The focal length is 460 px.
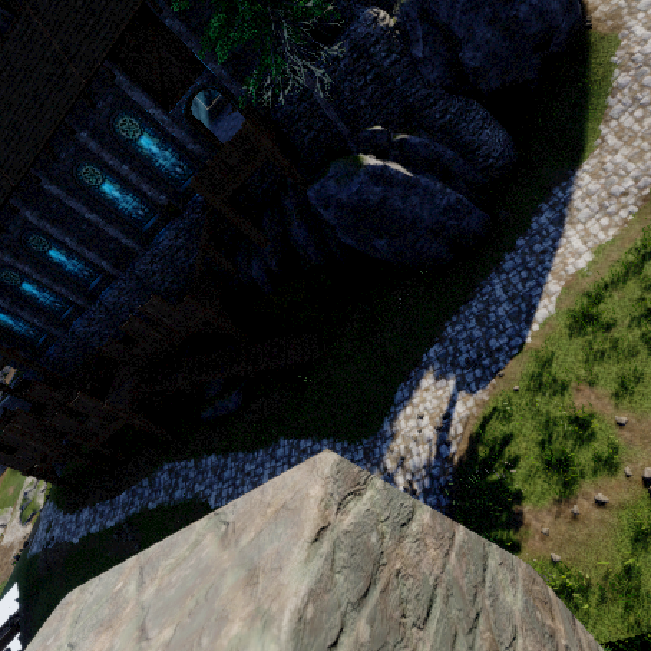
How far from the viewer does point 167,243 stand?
2225 cm

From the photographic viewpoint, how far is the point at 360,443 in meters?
16.9

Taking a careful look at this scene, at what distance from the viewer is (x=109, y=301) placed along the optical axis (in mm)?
24282

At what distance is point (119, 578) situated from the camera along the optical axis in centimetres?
143

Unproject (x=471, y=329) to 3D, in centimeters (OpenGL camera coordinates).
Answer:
(511, -14, -1648)

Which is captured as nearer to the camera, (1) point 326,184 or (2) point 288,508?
(2) point 288,508

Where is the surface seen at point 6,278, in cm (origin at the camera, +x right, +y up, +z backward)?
(-1689, 245, -2355)

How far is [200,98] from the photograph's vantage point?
1163 inches

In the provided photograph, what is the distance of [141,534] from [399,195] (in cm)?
1831

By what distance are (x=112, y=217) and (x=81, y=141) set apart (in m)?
3.77

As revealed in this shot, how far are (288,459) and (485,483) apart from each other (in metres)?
8.07

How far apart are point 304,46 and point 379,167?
20.3 ft

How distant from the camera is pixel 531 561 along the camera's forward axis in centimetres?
1125

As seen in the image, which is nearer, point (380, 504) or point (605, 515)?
point (380, 504)

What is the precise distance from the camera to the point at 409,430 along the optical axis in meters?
15.8

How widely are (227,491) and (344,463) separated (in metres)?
19.6

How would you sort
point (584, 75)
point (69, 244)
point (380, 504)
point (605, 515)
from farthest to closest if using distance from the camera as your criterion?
point (69, 244) > point (584, 75) > point (605, 515) > point (380, 504)

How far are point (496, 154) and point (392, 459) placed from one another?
42.7ft

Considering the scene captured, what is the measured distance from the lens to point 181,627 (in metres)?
0.95

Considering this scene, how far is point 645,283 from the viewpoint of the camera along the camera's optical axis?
13189mm

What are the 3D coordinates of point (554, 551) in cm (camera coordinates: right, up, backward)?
(540, -536, -1105)

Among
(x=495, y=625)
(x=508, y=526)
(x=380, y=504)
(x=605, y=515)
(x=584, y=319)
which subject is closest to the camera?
(x=380, y=504)

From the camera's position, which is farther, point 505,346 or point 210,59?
point 210,59
